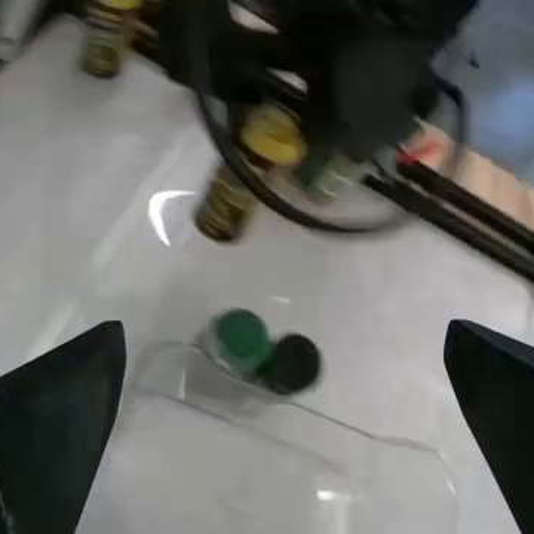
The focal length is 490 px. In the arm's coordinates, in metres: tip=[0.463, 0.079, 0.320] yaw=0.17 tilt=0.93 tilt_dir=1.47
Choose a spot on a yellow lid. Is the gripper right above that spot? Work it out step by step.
Yellow lid: at (272, 135)
Spot straight below the gripper: (121, 489)
Gap right in the picture: about 0.048 m
Gap up in the picture: about 0.198 m
Picture right, in the arm's axes = (cos(yaw), sin(yaw)) = (cos(0.17), sin(0.17)) = (0.986, 0.169)
Picture up, in the arm's axes = (-sin(yaw), cos(yaw)) = (-0.169, 0.986)
Move = gap right * picture right + gap up * picture up = 0.048 * (0.986, 0.169) + 0.198 * (-0.169, 0.986) = (0.014, 0.203) m
Goal = tip + move = (0.463, 0.079) + (0.014, 0.203) = (0.477, 0.282) m
Distance to move = sqrt(0.014^2 + 0.203^2) = 0.203 m
Lined up (within 0.02 m)? 0.203 >= 0.02, so no
